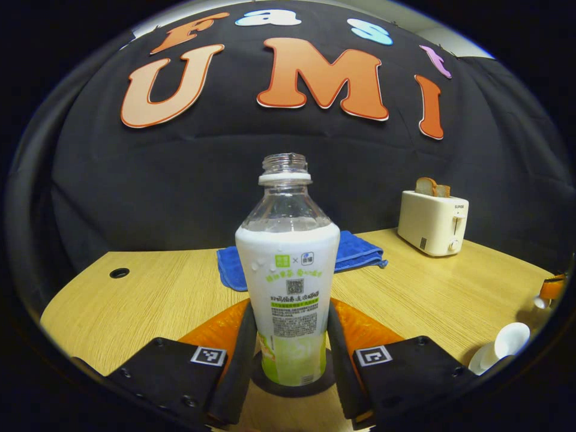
> Could you estimate how far the blue towel near x=353, y=252 is from the camera?
37.1 centimetres
> Could you estimate how far the toaster near x=434, y=222 is from the camera?
35.8 centimetres
> Could you estimate how far the spot at pixel x=416, y=262 is from the camera?
35.6 centimetres
> Could you estimate how far the spot at pixel x=312, y=131 is from the camera?
40.8 centimetres
